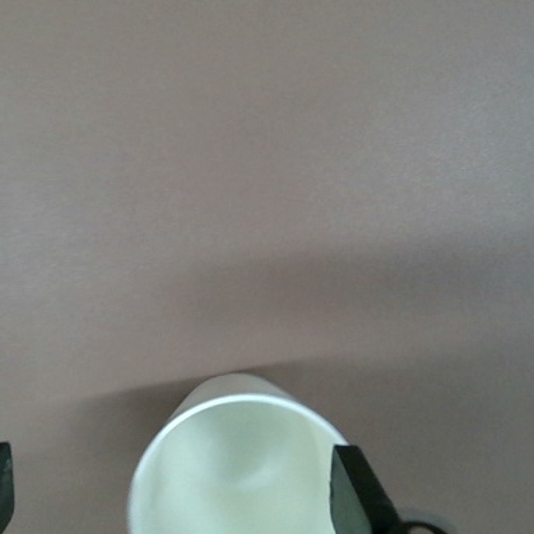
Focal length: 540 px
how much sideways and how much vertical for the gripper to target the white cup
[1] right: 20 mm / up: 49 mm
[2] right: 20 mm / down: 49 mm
[2]

